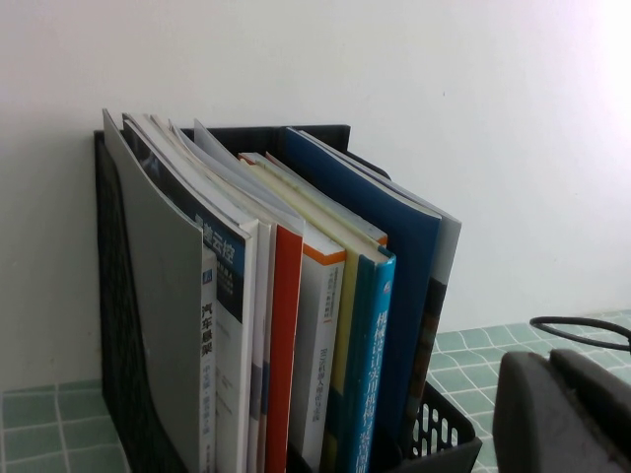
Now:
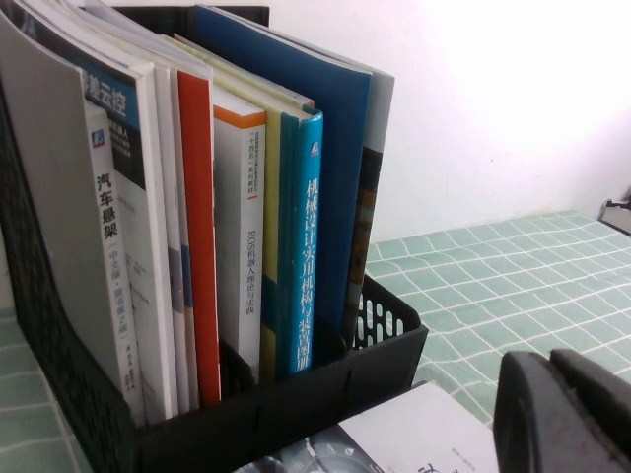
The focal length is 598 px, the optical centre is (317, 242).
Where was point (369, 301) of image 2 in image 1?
[426, 405]
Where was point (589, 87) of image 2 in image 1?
out of view
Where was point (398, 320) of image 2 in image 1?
[453, 429]
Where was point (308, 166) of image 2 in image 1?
[379, 301]
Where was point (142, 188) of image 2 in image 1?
[239, 321]
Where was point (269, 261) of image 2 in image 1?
[337, 376]
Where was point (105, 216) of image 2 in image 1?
[204, 337]
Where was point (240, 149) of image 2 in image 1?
[320, 281]
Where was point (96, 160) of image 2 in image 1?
[204, 293]
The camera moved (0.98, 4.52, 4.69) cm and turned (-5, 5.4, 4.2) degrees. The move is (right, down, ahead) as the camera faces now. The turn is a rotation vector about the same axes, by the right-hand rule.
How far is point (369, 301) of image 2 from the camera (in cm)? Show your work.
Same point in image 1: (426, 405)
Lens distortion: small
With the camera's turn undone = (426, 405) rotated by (5, -5.4, -4.2) degrees = (376, 342)
Parallax in y = 342 − 301 = 41 px
Pixels from centre = 342 − 242 = 100 px
Depth = (focal length × move down − pixels from centre × move ahead) ÷ parallax = (598 × 4.52 − 100 × 4.69) ÷ 41 = (2702.96 − 469) ÷ 41 = 2233.96 ÷ 41 = 54.5 cm
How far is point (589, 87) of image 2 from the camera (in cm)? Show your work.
Same point in image 1: out of view, so can't triangulate
Depth by eye ≈ 93.4 cm
